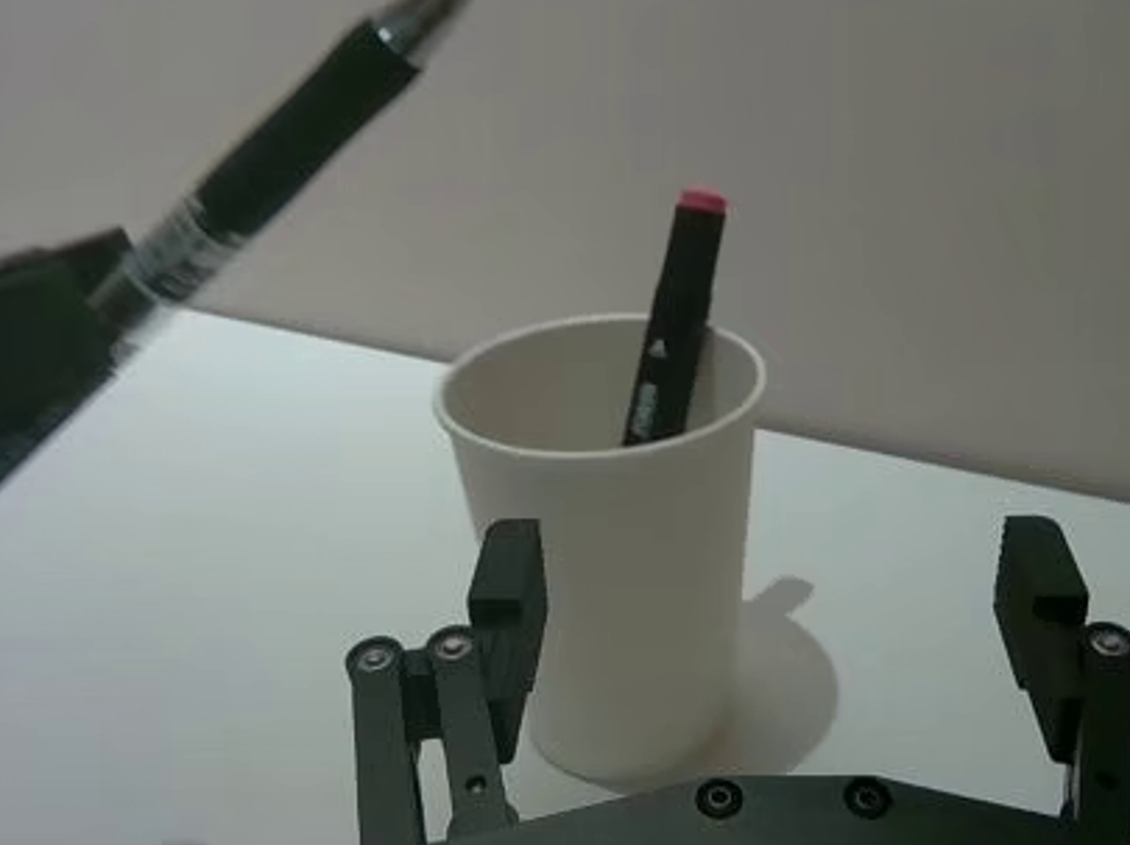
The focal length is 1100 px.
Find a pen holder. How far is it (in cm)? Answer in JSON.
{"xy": [645, 525], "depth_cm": 26.5}
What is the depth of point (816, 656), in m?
0.356
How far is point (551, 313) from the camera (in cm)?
54.5
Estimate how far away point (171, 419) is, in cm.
53.2
